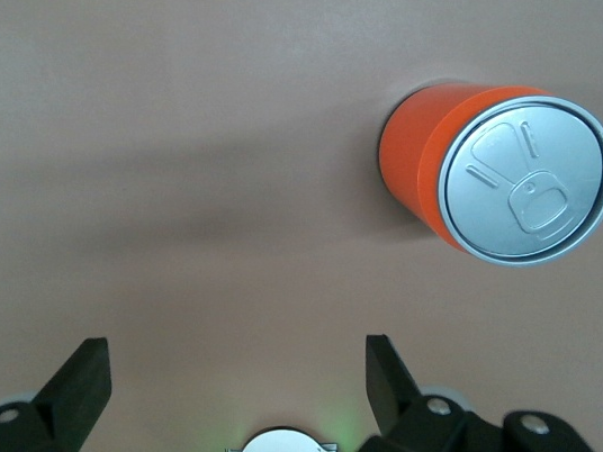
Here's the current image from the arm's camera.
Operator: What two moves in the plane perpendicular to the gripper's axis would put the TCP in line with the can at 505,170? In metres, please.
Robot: 0.234 m right, 0.044 m up.
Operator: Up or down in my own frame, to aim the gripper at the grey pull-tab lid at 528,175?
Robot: Up.
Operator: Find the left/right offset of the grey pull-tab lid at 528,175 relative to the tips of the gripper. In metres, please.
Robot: 0.255 m right.
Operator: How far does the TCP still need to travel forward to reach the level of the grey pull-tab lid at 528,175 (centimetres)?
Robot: 24.1 cm.
